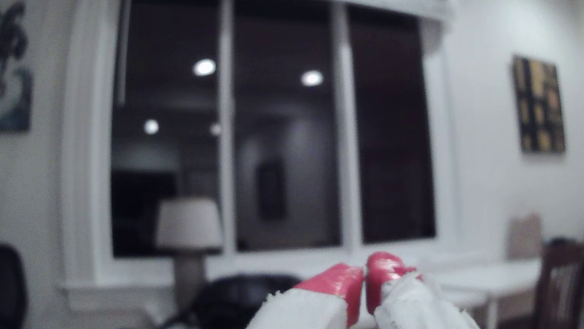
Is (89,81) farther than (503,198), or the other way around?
(503,198)

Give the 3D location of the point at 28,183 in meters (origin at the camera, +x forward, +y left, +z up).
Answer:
(1.190, 0.695, -0.050)

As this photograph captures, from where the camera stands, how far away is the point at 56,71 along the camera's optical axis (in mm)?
1256

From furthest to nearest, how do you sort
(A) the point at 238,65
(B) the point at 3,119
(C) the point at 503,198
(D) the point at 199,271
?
(C) the point at 503,198 → (A) the point at 238,65 → (B) the point at 3,119 → (D) the point at 199,271

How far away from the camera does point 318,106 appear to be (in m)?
1.64

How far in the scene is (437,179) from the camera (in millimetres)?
1766

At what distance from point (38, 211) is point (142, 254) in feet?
1.04

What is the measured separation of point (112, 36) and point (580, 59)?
7.471 feet

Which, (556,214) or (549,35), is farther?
(549,35)

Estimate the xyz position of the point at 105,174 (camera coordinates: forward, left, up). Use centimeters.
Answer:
(128.7, 49.5, -2.8)

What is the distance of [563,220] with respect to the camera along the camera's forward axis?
2.07 meters

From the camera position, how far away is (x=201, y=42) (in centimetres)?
149.3

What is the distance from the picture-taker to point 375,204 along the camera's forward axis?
167.9 cm

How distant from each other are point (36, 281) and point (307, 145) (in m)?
0.92

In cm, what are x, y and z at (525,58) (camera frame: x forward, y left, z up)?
(208.8, -104.1, 47.7)

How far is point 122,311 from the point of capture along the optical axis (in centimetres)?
125.1

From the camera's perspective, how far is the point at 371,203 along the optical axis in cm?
167.4

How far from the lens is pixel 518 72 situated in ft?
6.74

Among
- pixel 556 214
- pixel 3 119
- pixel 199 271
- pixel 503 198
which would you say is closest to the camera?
pixel 199 271

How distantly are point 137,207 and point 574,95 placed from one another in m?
2.10

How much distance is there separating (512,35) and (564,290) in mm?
1199

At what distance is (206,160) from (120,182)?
0.26 meters

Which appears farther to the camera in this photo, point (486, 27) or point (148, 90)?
point (486, 27)
